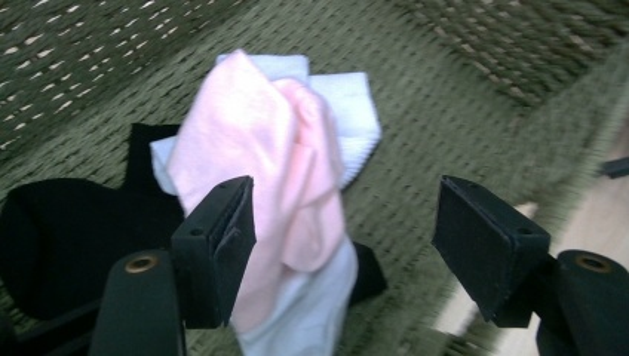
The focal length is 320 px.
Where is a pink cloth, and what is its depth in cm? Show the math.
Position in the image: (255, 132)
Endpoints: (216, 66), (303, 270)
Size in the image = sqrt((303 - 216)**2 + (270 - 66)**2) = 222 px
Real size ~ 12.1 cm
Distance = focal length * real size / size in the image = 320 * 12.1 / 222 = 17.4 cm
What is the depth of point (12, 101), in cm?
18.9
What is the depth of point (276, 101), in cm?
16.8
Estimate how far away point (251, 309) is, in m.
0.157
